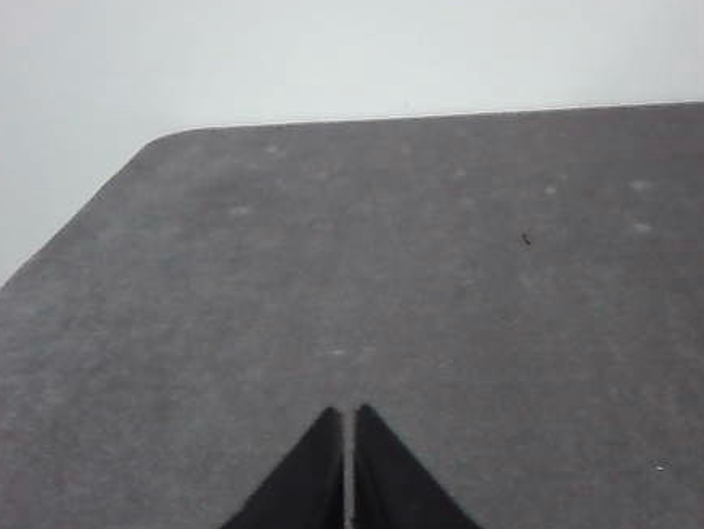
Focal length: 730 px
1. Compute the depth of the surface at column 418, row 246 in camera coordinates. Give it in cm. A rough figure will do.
48
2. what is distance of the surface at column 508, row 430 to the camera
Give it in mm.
324
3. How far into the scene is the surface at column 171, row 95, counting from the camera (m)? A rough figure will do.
0.72
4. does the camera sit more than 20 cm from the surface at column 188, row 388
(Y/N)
Y
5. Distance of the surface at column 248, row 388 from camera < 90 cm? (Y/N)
Y
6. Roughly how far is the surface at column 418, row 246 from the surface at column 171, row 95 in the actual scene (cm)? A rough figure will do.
36
